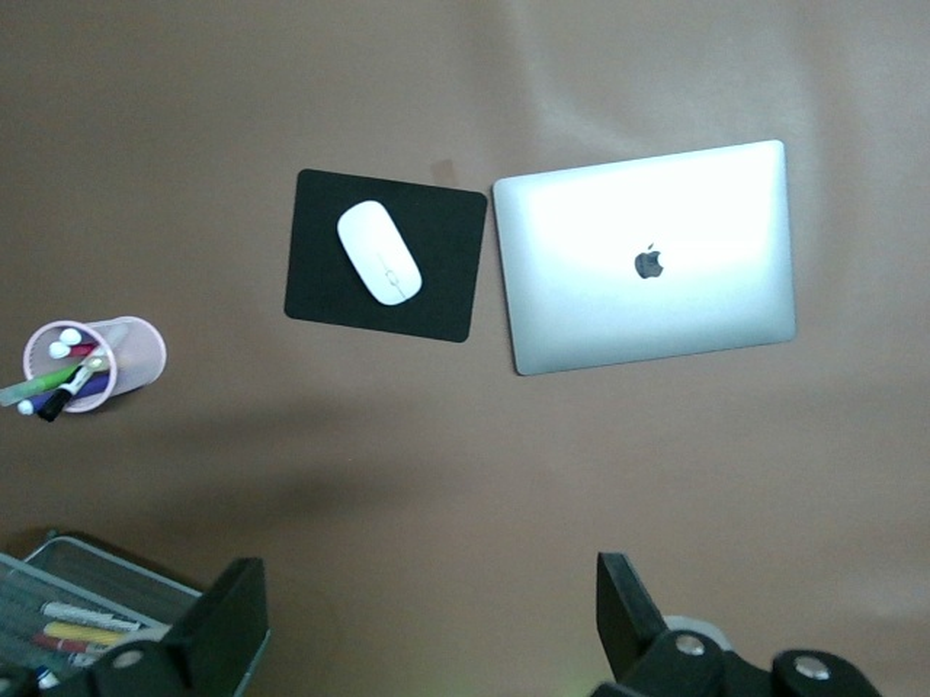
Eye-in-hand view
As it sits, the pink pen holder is 9.5 centimetres tall.
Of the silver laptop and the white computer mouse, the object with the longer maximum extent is the silver laptop.
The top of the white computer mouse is 2.2 centimetres above the table.
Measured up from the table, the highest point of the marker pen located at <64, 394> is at 12.9 centimetres.
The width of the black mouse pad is 20.3 centimetres.
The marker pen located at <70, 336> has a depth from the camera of 51.2 centimetres.
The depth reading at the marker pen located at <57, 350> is 50.8 centimetres.
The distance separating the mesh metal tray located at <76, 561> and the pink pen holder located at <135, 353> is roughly 26.0 centimetres.
